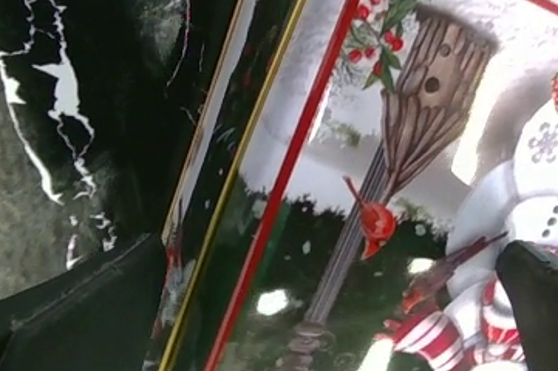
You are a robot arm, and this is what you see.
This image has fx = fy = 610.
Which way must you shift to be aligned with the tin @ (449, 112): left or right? right
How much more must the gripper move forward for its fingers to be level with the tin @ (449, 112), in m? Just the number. 0.011
